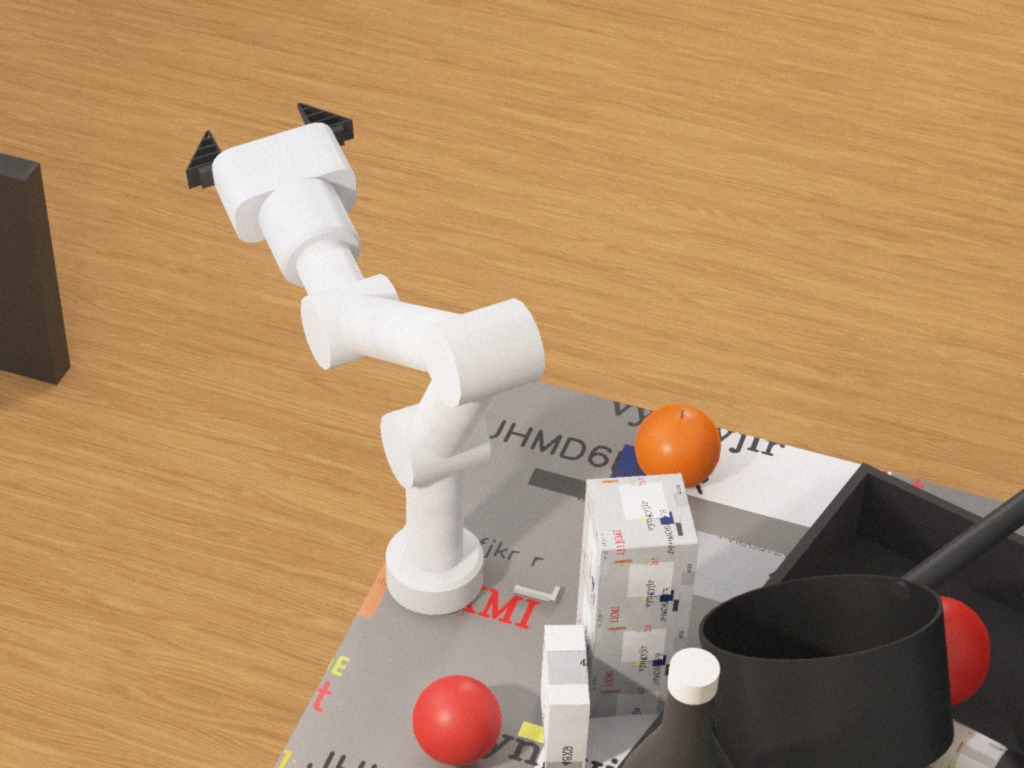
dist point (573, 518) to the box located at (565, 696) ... 0.3 metres
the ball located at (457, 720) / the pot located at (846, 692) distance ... 0.3 metres
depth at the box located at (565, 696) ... 1.6 metres
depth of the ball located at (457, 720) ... 1.6 metres
